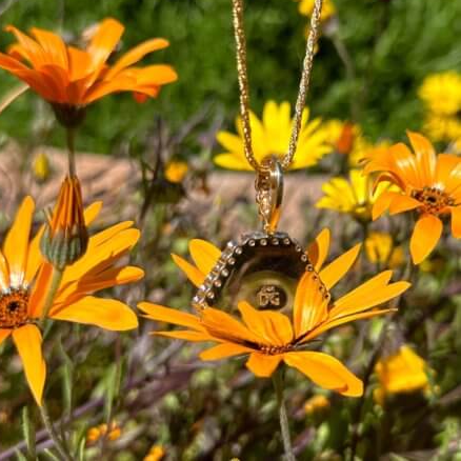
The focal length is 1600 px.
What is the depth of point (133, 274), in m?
0.33
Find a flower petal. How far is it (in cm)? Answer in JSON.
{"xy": [19, 242], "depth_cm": 36.4}
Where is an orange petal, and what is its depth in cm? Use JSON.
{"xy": [341, 321], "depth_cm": 31.3}
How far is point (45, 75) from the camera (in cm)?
35.1
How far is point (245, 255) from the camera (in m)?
0.34
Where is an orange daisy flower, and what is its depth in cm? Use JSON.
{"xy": [279, 326], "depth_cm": 32.2}
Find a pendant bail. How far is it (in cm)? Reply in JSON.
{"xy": [269, 193], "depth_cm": 36.4}
